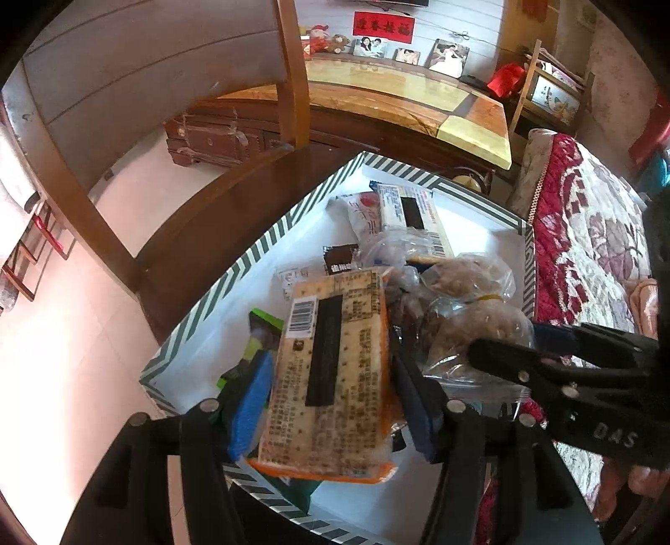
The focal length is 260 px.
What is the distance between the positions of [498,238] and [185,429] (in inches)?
12.62

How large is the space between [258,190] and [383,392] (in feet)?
0.915

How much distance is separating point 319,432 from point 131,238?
3.793 feet

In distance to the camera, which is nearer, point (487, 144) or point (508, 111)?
point (487, 144)

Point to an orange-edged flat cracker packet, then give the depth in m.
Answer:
(331,369), 0.111 m

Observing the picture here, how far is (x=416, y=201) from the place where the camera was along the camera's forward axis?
0.221 metres

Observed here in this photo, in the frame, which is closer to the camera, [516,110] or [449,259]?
[449,259]

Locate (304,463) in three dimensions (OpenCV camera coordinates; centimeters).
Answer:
(-1.1, 7.0, 8.6)

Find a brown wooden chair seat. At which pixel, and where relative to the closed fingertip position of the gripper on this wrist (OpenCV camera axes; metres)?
(217,201), offset (-0.139, -0.141, 0.151)

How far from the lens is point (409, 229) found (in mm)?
197

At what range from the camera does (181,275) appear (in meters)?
0.223

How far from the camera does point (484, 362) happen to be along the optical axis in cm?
11.5

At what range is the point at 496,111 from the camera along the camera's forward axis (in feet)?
2.013

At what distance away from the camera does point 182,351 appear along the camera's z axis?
0.161 m

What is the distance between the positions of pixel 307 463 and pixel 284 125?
410 millimetres

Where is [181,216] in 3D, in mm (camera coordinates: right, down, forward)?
(-183, -87, 266)

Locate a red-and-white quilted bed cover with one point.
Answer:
(586,235)

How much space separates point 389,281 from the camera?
6.22 inches

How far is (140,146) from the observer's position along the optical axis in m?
1.321

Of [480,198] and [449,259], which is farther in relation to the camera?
[480,198]
